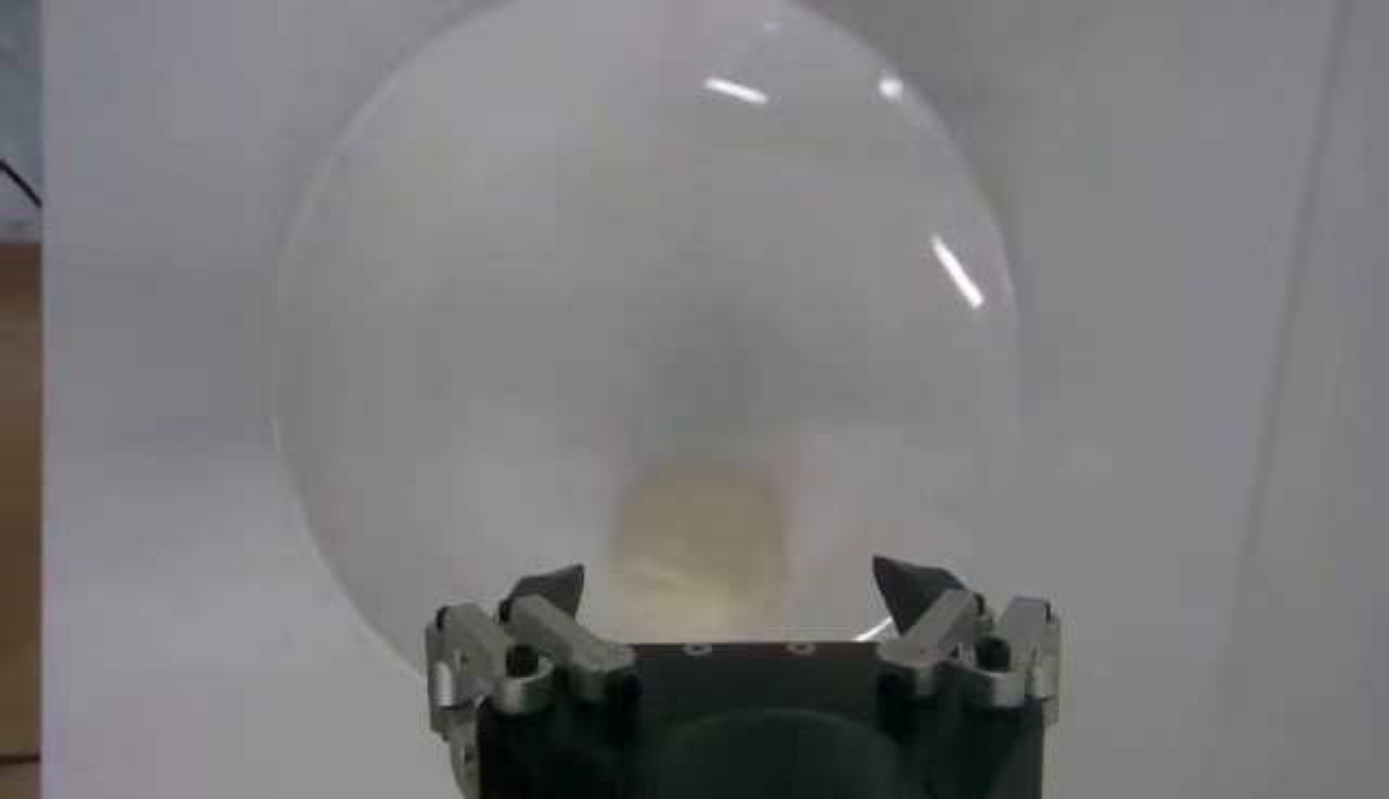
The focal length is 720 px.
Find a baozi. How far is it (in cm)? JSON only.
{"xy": [699, 533], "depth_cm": 32.2}
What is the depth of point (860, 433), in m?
0.333
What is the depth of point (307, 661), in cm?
29.1
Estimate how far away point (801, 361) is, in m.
0.325
